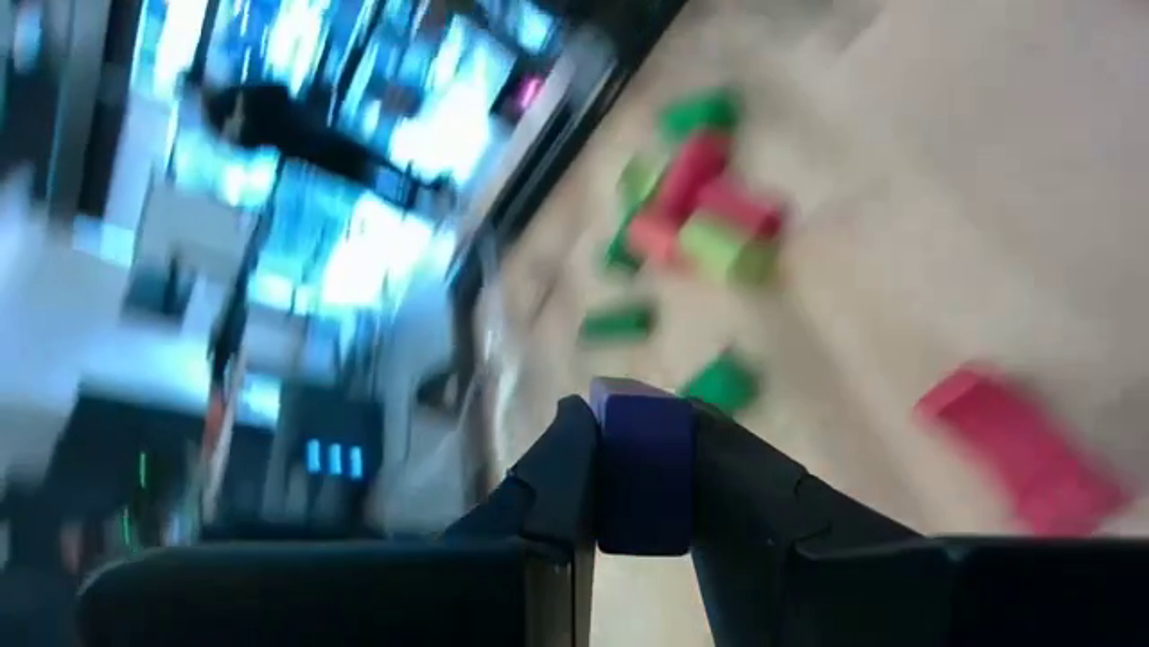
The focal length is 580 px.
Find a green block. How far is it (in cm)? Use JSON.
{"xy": [724, 385], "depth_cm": 32.9}
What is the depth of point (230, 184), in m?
3.20
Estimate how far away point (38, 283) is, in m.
2.98
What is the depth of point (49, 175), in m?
2.94
